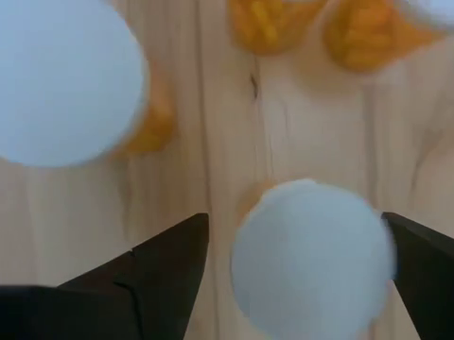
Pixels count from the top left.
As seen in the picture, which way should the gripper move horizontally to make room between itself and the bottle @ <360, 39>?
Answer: Left.
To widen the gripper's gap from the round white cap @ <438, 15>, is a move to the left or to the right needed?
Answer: Left.
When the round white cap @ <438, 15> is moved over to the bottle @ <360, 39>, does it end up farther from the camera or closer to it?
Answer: Farther.
